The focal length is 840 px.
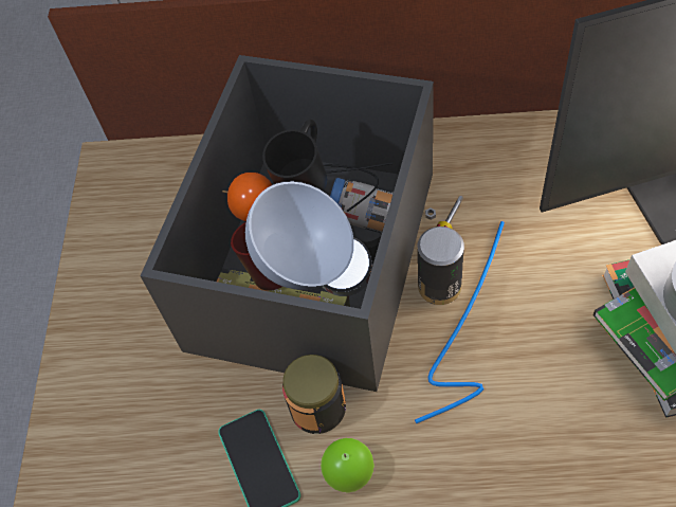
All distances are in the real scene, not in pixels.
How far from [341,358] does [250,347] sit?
0.450ft

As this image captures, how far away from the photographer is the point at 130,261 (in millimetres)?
1366

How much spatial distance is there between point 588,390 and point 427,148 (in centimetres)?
42.9

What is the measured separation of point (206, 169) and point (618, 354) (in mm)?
647

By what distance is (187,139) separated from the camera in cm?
149.7

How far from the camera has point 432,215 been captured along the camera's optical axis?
1.352 m

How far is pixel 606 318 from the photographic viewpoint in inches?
46.61

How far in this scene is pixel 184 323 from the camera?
1.176 m

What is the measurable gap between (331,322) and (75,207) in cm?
60.0

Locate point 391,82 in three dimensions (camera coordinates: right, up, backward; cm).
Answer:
(7.9, 25.0, -122.9)

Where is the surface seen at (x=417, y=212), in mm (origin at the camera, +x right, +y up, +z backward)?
(122, 64, -1298)

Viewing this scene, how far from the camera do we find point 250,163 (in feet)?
4.536

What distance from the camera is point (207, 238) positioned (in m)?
1.258

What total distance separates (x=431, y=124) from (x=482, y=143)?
0.619 ft

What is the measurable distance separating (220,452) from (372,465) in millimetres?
220

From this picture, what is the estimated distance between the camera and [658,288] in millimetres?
1150

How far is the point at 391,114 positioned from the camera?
1.289 meters

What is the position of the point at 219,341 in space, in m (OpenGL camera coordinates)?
(-0.167, -0.124, -1.198)
